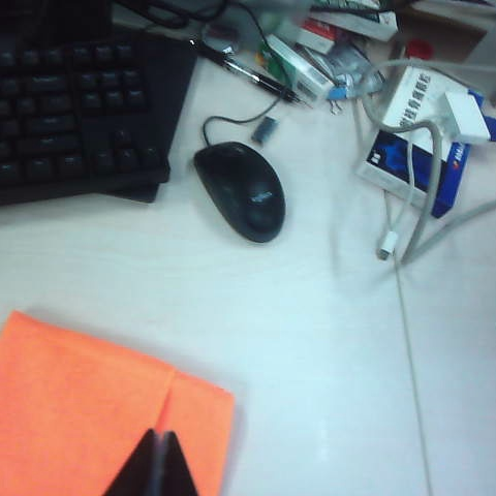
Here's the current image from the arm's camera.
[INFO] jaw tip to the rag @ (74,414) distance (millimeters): 246
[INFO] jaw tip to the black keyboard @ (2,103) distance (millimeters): 365
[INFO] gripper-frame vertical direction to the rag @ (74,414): down
